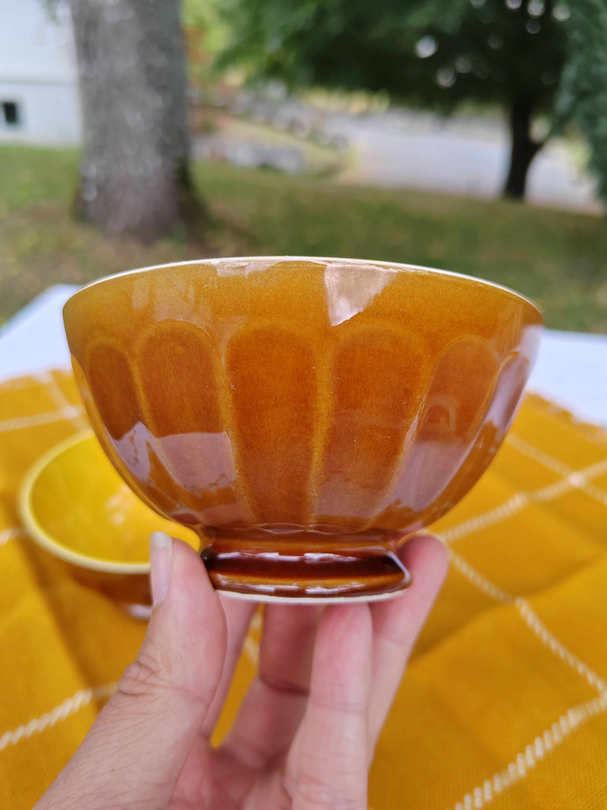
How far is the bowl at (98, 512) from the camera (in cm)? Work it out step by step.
Edge pixels: (22, 481), (151, 609)
Actual size ≈ 11.1 cm
Size in the image = √((151 - 22)² + (609 - 481)²) = 182 px
Focal length ≈ 630 px
Depth = focal length × actual size / size in the image = 630 × 11.1 / 182 = 38.4 cm
